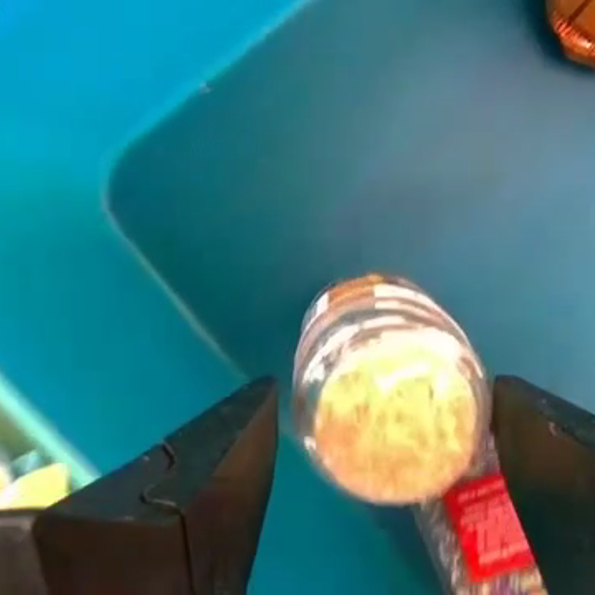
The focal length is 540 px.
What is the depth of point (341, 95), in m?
0.142
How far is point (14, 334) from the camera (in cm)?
9.4
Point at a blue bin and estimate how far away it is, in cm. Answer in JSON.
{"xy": [142, 162], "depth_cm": 14.4}
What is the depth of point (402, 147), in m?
0.146
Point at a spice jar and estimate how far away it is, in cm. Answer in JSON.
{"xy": [392, 390], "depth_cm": 9.3}
